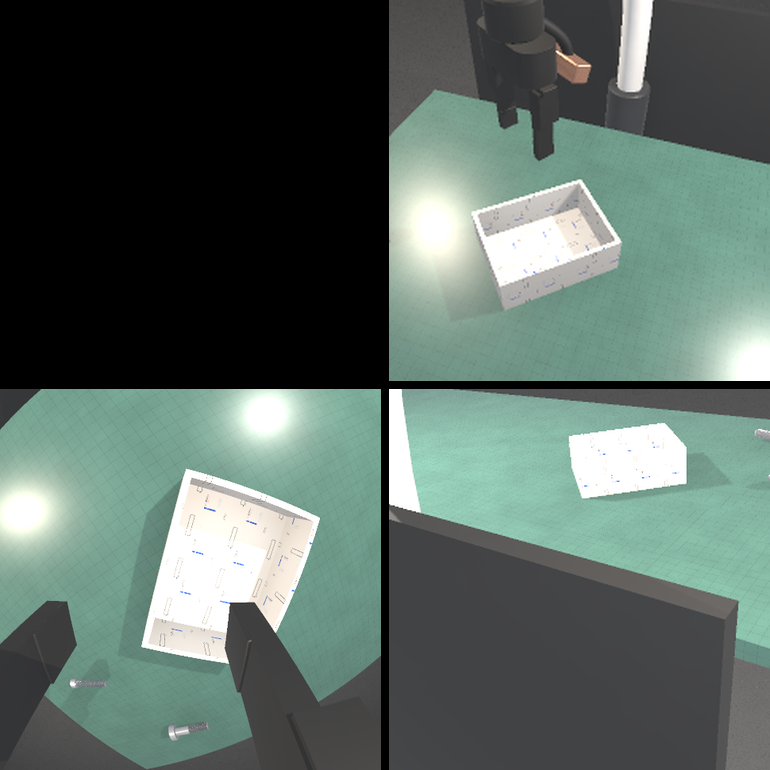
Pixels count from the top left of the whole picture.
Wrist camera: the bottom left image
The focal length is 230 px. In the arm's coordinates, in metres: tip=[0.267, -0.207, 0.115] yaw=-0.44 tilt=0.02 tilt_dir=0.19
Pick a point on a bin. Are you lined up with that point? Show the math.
Bin: pixel (224, 564)
Going straight down, the gripper lands at: (162, 549)
Error right in the picture ≈ 0.071 m
Error up in the picture ≈ -0.016 m
Picture right, in the arm's axes = (cos(yaw), sin(yaw)) = (cos(-0.44), sin(-0.44)) = (0.905, -0.426)
Picture up, in the arm's axes = (-sin(yaw), cos(yaw)) = (0.426, 0.905)
Move = error right × picture right + error up × picture up = 0.071 × (0.905, -0.426) + (-0.016) × (0.426, 0.905) = (0.057, -0.045) m
Target = tip + move = (0.267, -0.207) + (0.057, -0.045) = (0.324, -0.252) m
Length of the move = √(0.057² + (-0.045)²) = 0.073 m
Lined up (within 0.02 m)? 0.073 ≥ 0.02, so no
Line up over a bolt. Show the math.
Bolt: pixel (86, 683)
Going straight down, the gripper lands at: (162, 549)
Error right in the picture ≈ -0.122 m
Error up in the picture ≈ -0.199 m
Picture right, in the arm's axes = (cos(yaw), sin(yaw)) = (cos(-0.44), sin(-0.44)) = (0.905, -0.426)
Picture up, in the arm's axes = (-sin(yaw), cos(yaw)) = (0.426, 0.905)
Move = error right × picture right + error up × picture up = -0.122 × (0.905, -0.426) + (-0.199) × (0.426, 0.905) = (-0.195, -0.128) m
Target = tip + move = (0.267, -0.207) + (-0.195, -0.128) = (0.072, -0.335) m
Length of the move = √((-0.195)² + (-0.128)²) = 0.233 m
Lined up before moving (within 0.02 m)? 0.233 ≥ 0.02, so no
